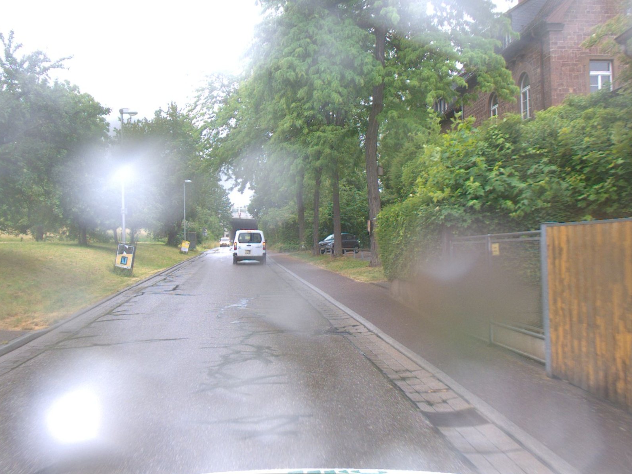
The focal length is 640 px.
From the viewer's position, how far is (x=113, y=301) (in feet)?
53.5

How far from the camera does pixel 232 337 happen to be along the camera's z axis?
975 cm

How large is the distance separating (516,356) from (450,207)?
3151 mm

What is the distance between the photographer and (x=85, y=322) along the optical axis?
40.3 ft

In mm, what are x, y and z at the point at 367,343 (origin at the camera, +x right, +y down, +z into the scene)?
(739, 1465, 9259)

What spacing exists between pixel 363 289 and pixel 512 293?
21.0 ft

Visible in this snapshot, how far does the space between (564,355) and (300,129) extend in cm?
2900

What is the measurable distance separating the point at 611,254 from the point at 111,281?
62.0 feet

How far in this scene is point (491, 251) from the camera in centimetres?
858

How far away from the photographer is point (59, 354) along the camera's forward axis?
8.76 m

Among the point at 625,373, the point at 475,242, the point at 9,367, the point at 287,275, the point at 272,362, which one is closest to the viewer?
the point at 625,373

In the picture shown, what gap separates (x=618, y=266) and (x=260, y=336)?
5.59 meters

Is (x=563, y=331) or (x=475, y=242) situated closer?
(x=563, y=331)

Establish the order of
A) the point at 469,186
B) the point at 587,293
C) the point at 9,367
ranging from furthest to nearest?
the point at 469,186 → the point at 9,367 → the point at 587,293

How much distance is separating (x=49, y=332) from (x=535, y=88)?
25.1 meters

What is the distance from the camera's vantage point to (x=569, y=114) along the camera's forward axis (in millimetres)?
12412

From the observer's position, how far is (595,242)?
594 centimetres

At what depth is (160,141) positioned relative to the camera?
6139 cm

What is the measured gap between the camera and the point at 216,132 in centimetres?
4691

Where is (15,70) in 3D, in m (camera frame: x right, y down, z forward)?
(-7.67, -4.03, 16.09)

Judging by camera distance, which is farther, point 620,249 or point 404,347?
point 404,347

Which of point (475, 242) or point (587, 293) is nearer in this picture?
point (587, 293)

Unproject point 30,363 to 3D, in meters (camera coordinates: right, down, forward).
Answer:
(-3.73, 1.58, 8.29)
